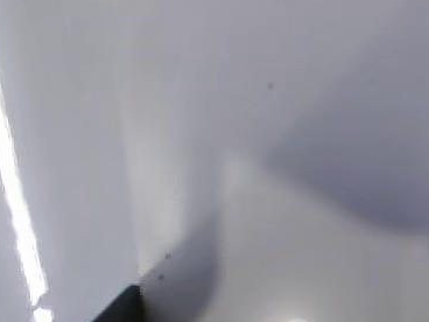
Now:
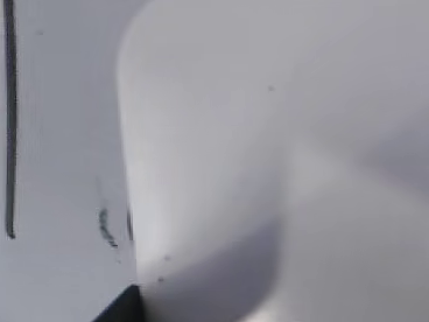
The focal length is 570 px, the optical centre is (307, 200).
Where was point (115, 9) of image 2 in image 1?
out of view
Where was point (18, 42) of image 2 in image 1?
out of view
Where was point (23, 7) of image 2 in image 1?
out of view
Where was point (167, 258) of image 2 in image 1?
moved
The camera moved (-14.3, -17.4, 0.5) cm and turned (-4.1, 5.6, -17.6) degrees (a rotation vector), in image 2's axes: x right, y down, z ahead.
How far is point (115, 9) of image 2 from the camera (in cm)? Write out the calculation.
Match in image 1: out of view, so can't triangulate
Depth by eye ≈ 12.0 cm
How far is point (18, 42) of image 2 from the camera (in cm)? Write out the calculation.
Match in image 1: out of view, so can't triangulate
Depth by eye ≈ 12.6 cm
